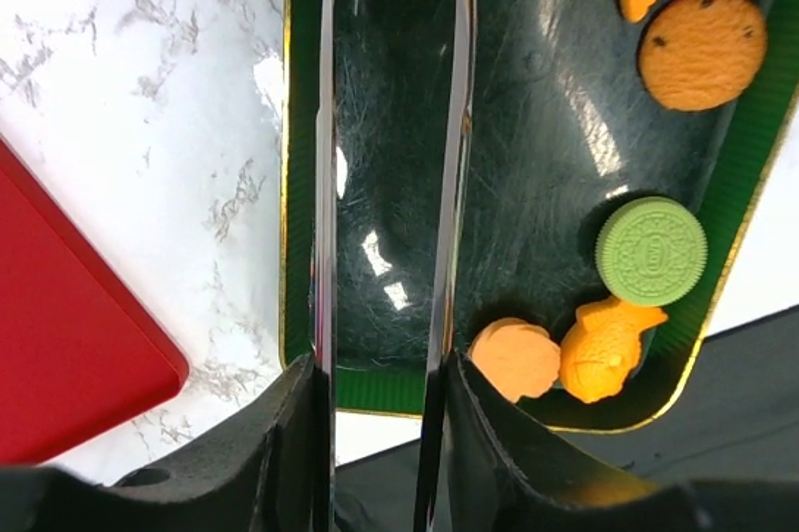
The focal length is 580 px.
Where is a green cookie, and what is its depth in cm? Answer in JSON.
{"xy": [653, 242], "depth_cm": 23.3}
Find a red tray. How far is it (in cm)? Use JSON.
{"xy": [34, 351], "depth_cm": 28.0}
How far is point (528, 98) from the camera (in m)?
0.221
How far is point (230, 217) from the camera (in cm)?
25.0
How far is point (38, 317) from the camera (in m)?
0.270
